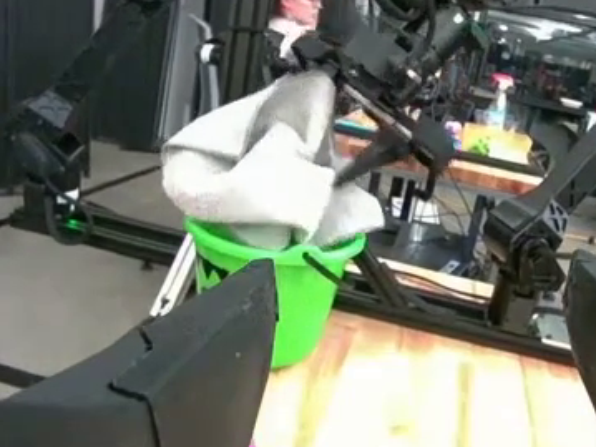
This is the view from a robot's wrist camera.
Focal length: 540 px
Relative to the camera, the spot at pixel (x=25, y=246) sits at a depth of 105.8 inches.
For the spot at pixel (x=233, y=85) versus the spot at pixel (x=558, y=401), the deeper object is the spot at pixel (x=233, y=85).
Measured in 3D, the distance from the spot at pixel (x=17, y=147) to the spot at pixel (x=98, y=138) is 144.5 inches.
